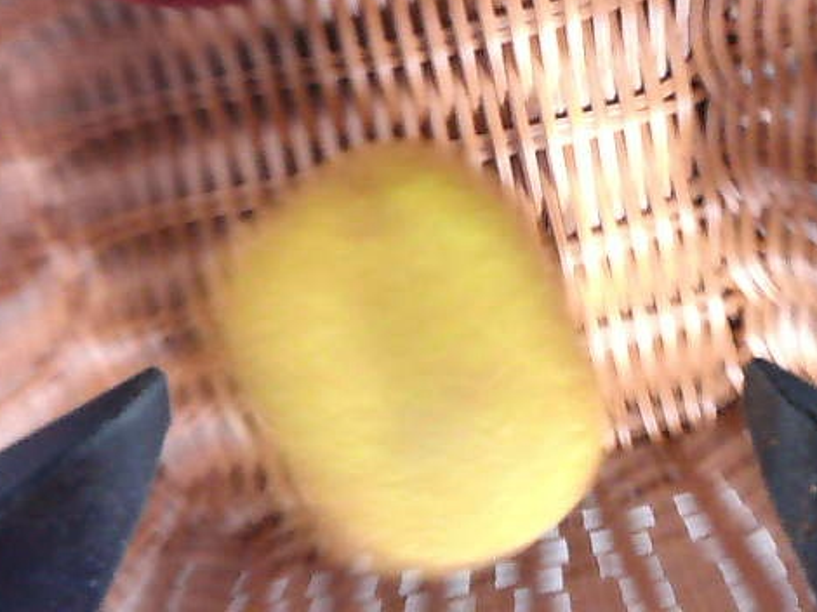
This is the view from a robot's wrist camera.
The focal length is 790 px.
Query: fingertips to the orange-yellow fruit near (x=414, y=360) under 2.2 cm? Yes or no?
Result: yes
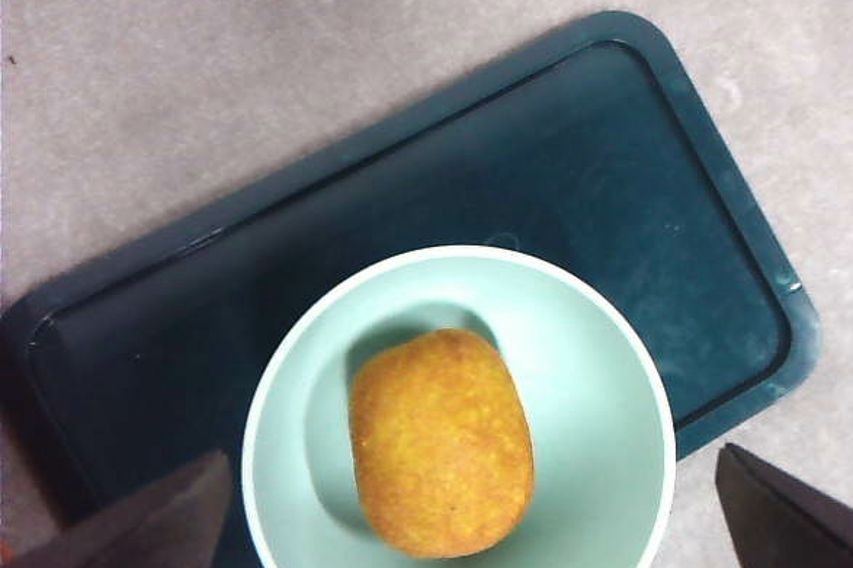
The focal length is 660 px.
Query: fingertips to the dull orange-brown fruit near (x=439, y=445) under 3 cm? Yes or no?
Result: no
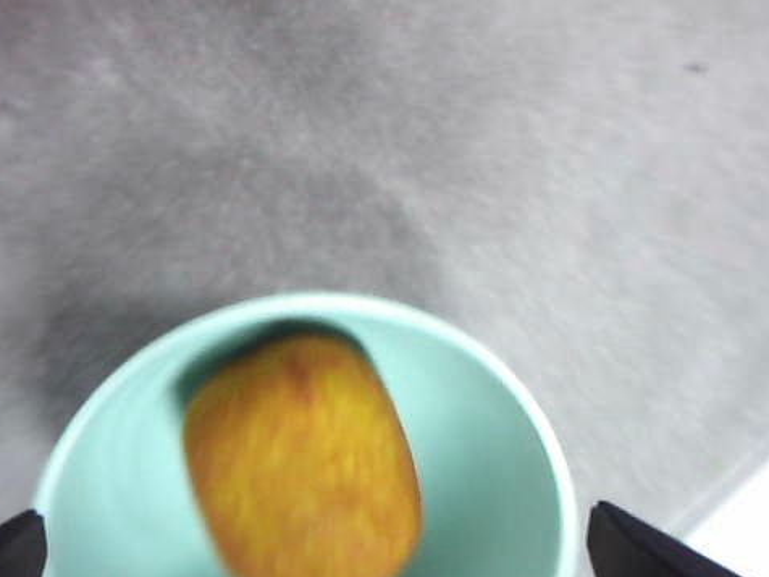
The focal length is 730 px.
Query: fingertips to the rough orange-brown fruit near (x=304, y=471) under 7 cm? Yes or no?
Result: yes
